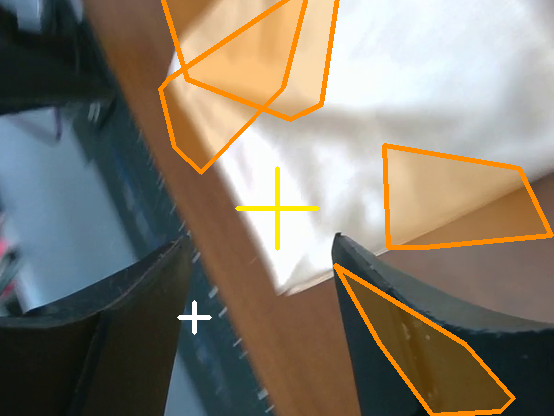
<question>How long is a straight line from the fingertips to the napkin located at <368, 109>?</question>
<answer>Close to 151 mm.</answer>
